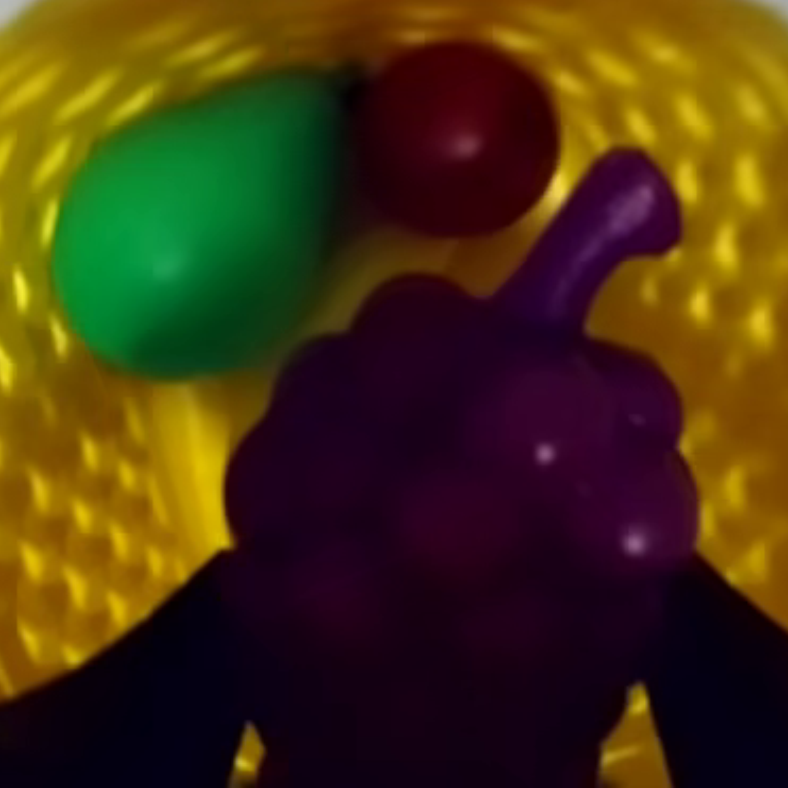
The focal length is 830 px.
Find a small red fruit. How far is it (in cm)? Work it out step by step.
Position in the image: (457, 132)
Edge pixels: (353, 139), (557, 139)
Span in pixels = 557 − 353 = 204 px
Actual span ≈ 4.6 cm
Depth = focal length × actual span / span in pixels = 830 × 4.6 / 204 = 18.7 cm
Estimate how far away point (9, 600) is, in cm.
15.3
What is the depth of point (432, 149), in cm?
17.4
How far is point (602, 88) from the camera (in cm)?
18.3
